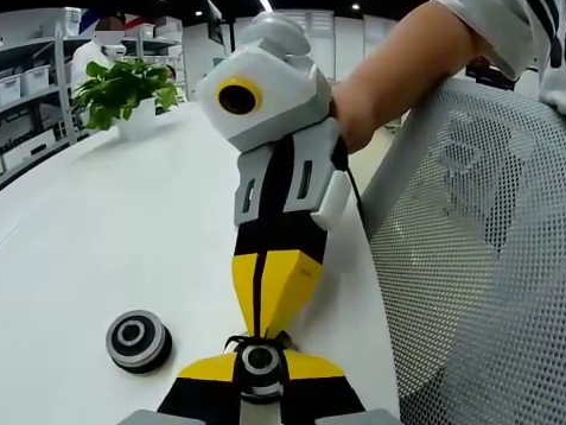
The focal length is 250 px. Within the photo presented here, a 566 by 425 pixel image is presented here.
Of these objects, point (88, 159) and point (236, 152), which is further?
point (88, 159)

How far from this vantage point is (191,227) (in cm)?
25.2

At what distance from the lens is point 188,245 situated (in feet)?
0.74

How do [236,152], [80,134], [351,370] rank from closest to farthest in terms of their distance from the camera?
1. [351,370]
2. [236,152]
3. [80,134]

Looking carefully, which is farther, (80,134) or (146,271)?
(80,134)

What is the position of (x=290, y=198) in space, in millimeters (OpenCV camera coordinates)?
(4, -8, 143)

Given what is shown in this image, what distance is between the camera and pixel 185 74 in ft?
13.43

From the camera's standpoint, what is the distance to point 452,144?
18.8cm

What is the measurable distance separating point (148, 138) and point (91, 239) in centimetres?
54.2

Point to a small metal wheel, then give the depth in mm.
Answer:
(261,363), 113 mm

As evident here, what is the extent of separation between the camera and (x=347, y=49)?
14.836ft

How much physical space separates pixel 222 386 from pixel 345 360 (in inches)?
3.54

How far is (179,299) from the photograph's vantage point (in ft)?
0.56

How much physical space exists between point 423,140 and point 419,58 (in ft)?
0.30

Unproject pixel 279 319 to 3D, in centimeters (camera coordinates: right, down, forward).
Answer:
(-0.2, 5.6, 12.4)

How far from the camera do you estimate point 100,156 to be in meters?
0.57

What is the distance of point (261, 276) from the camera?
0.14 m

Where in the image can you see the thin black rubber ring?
(254, 340)

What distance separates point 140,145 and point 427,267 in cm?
70.8
